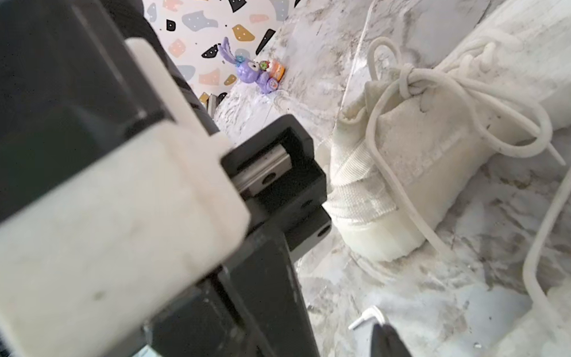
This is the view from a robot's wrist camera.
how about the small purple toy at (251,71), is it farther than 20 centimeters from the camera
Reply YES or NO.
YES
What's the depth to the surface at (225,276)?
About 11.6 centimeters
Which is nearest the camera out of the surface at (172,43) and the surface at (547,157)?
The surface at (547,157)
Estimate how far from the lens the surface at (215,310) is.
About 11.5 centimeters
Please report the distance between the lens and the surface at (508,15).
About 20.4 centimeters
